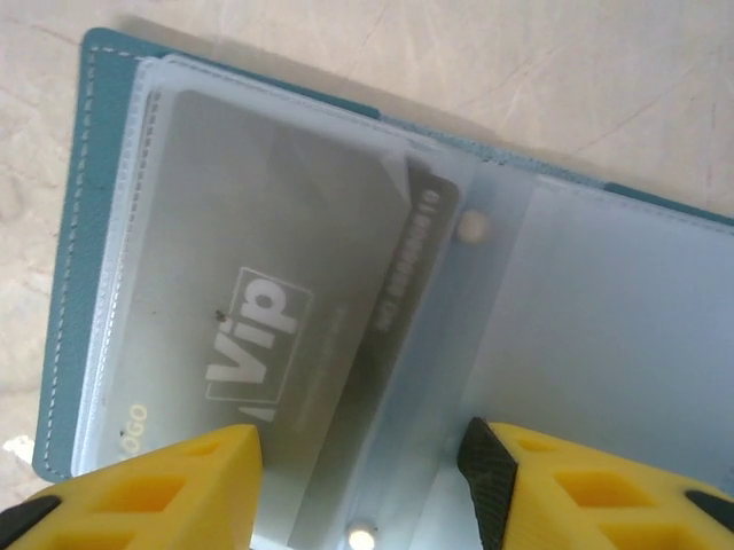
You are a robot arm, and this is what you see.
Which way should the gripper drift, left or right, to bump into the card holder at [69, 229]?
left
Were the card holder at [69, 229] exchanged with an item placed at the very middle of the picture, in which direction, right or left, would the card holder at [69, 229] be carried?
right
